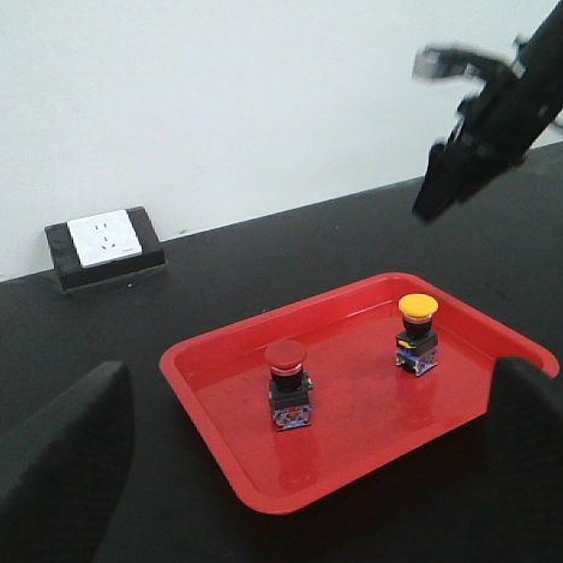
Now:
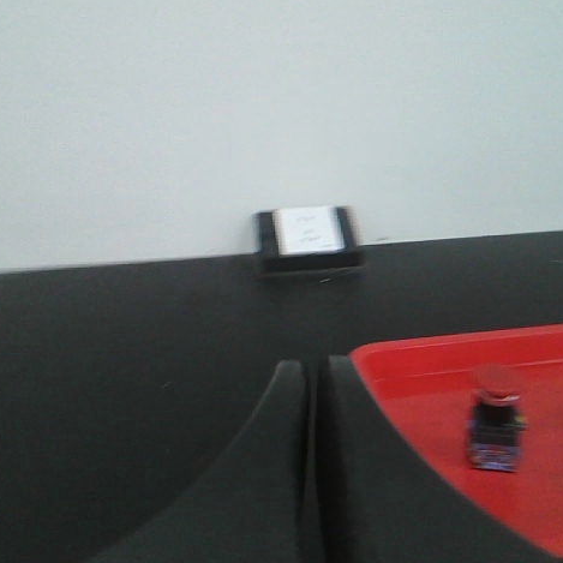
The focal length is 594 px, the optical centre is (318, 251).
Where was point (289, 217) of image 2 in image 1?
[84, 227]
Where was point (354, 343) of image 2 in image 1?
[163, 346]
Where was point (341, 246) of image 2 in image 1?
[140, 248]
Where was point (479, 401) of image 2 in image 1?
[274, 375]
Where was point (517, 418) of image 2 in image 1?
[307, 380]
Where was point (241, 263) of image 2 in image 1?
[38, 283]
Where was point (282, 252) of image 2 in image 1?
[81, 265]
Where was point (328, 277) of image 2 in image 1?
[132, 281]
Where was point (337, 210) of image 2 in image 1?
[131, 213]
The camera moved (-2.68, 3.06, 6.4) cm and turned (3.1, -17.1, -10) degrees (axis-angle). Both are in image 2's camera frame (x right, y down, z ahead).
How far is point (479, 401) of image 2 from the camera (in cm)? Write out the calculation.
In image 1: (274, 375)
Lens distortion: small
With the camera's turn undone = (274, 375) rotated by (-3.1, 17.1, 10) degrees = (429, 417)
Shift in x = 429 - 479 = -50 px
Pixels from centre = 429 - 318 = 111 px
Depth = (focal length * move right - pixels from centre * move ahead) / shift = (594 * (-2.68) - 111 * 6.4) / (-50) = (-1591.92 - 710.4) / (-50) = -2302.32 / (-50) = 46.0 cm
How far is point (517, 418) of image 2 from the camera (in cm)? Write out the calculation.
In image 1: (307, 380)
Lens distortion: small
With the camera's turn undone = (307, 380) rotated by (-3.1, 17.1, 10) degrees = (462, 431)
Shift in x = 462 - 517 = -55 px
Pixels from centre = 462 - 318 = 144 px
Depth = (focal length * move right - pixels from centre * move ahead) / shift = (594 * (-2.68) - 144 * 6.4) / (-55) = (-1591.92 - 921.6) / (-55) = -2513.52 / (-55) = 45.7 cm
